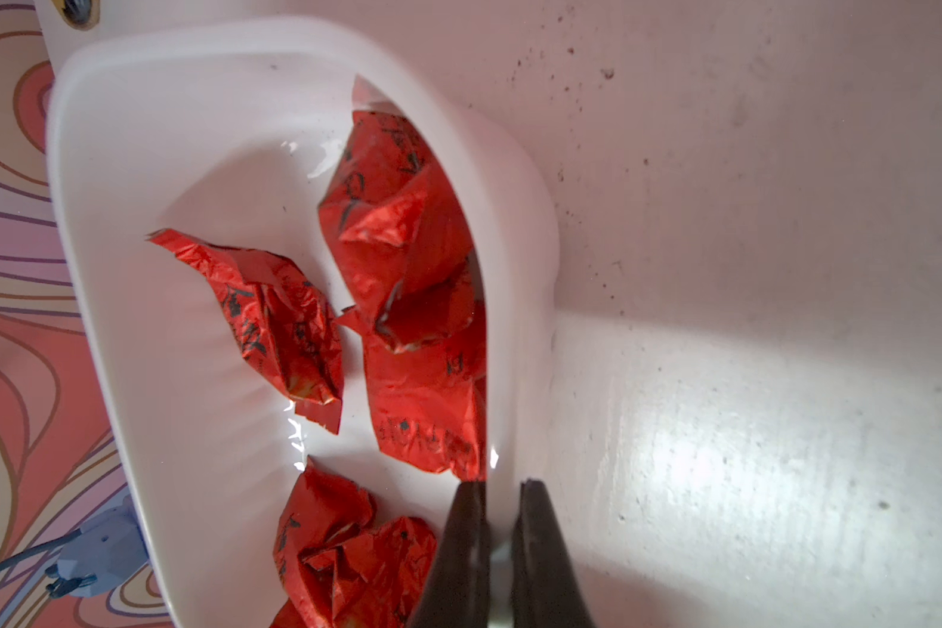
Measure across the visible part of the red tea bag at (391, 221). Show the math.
Real span: about 6.6 cm
Edges: (352, 130), (442, 338)
Span in the image = sqrt((442 - 352)^2 + (338 - 130)^2) = 227 px
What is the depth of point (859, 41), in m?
0.083
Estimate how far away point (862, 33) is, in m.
0.082
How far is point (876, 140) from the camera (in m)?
0.084
